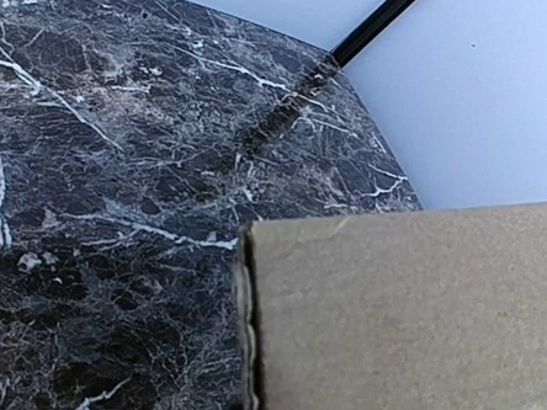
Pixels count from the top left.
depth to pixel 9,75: 29 cm
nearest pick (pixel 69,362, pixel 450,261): pixel 450,261
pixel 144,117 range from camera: 38 cm
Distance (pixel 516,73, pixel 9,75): 74 cm
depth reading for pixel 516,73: 63 cm
